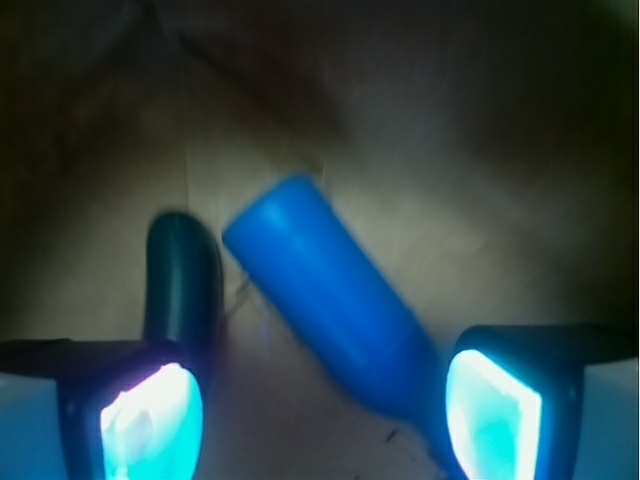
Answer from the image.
From the lens, the spot at <438, 340> is about 12.0 cm away.
From the lens, the spot at <232, 425> is about 12.3 cm away.
From the lens, the spot at <107, 151> is about 13.2 cm away.
From the lens, the spot at <254, 419> is about 12.3 cm away.
From the lens, the spot at <233, 397> is about 12.4 cm away.
From the lens, the spot at <481, 257> is about 12.1 cm away.
In the real scene, the spot at <254, 419> and the spot at <438, 340> are separated by 7.5 cm, point to point.
Relative to the camera, the spot at <125, 186> sits at a depth of 13.1 cm.
